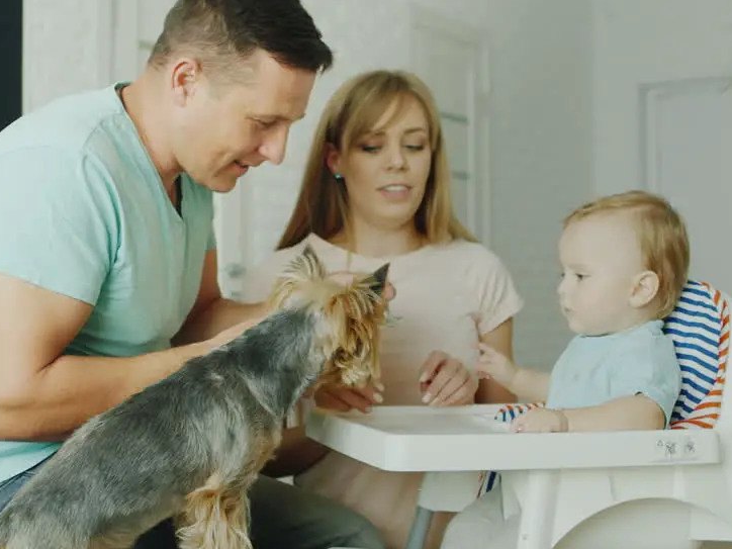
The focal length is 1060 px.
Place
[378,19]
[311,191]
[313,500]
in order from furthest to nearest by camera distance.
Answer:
[378,19]
[311,191]
[313,500]

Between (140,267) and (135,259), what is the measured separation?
1 centimetres

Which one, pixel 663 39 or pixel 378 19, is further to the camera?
pixel 663 39

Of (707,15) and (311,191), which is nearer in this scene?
(311,191)

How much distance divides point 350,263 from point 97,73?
1.64 m

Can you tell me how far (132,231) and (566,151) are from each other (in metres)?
5.62

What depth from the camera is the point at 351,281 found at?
1.63 metres

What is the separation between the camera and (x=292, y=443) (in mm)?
2095

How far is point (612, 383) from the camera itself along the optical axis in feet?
5.44

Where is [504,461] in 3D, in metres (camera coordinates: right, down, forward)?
(0.17, 0.23, 1.33)

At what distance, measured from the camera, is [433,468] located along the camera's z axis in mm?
1330

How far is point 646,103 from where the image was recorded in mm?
7020

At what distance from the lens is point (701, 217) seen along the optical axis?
673cm

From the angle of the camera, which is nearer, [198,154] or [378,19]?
[198,154]

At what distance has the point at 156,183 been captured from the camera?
1.57 metres

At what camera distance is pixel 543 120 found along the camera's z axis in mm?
6612

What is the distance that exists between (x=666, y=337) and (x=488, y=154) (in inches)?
175

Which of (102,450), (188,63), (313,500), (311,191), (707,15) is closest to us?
(102,450)

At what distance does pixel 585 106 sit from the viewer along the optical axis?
23.2 feet

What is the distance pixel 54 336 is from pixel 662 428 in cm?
89

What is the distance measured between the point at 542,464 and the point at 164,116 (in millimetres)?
745

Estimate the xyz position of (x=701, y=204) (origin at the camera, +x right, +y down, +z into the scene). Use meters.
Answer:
(2.08, -0.43, 6.74)

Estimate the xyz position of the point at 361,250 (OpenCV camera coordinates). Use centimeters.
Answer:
(-1, -5, 238)
